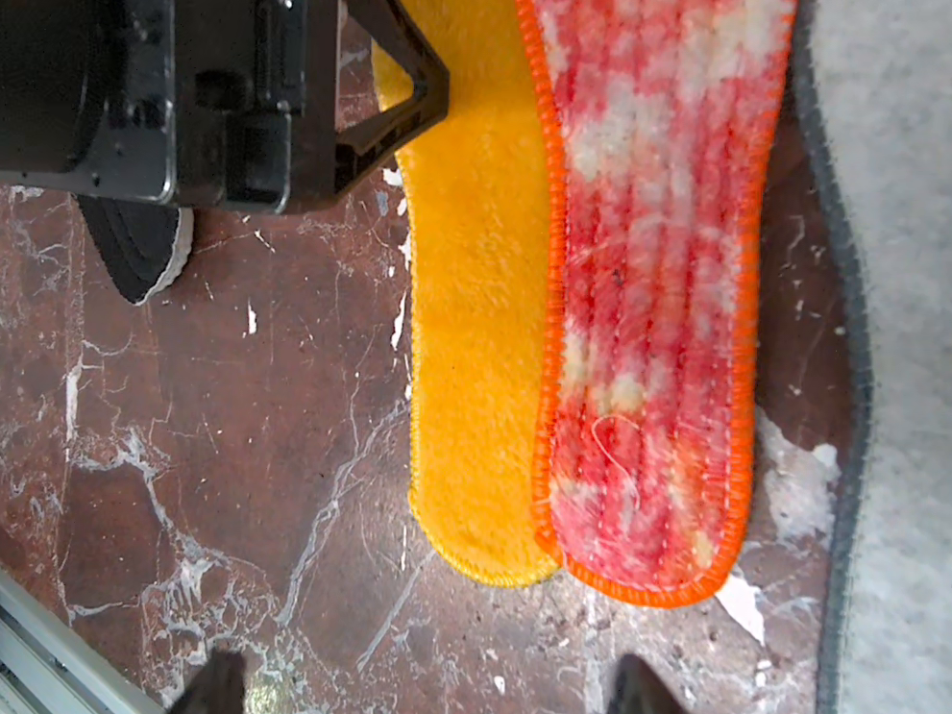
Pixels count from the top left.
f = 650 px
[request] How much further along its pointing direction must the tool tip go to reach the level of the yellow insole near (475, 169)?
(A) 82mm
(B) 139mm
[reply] B
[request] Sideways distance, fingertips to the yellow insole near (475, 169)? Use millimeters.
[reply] 16mm to the right
